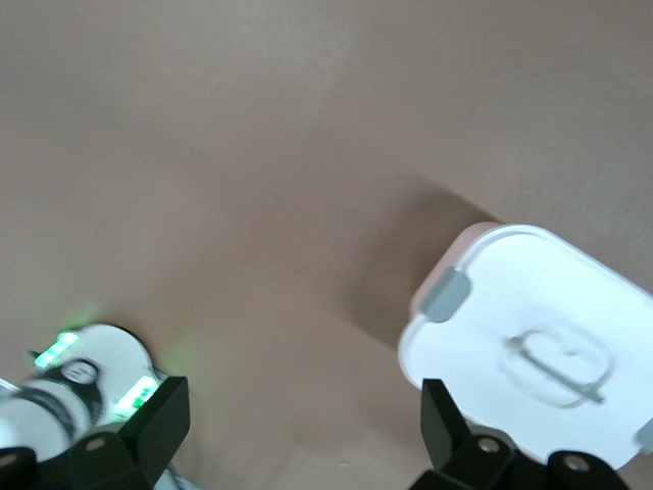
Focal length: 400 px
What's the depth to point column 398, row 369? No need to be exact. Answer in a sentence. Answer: That's 0.65 metres.
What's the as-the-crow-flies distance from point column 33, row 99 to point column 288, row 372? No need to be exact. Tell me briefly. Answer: About 0.57 metres.
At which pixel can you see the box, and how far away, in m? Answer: column 531, row 337, 0.45 metres
